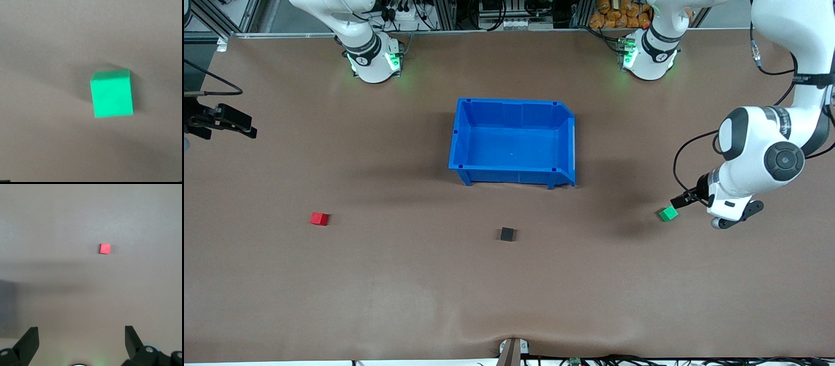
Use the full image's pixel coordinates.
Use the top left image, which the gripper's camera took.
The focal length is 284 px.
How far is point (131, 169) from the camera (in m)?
0.305
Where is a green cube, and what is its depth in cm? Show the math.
Pixel: (111, 96)
Edges: (91, 95), (131, 91)
Size in pixels = √((131 - 91)² + (95 - 91)²) = 40 px
Actual size ≈ 3.5 cm
Depth = focal length · actual size / size in pixels = 284 · 3.5 / 40 = 24.9 cm
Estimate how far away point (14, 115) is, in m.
0.299
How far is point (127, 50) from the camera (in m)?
0.269
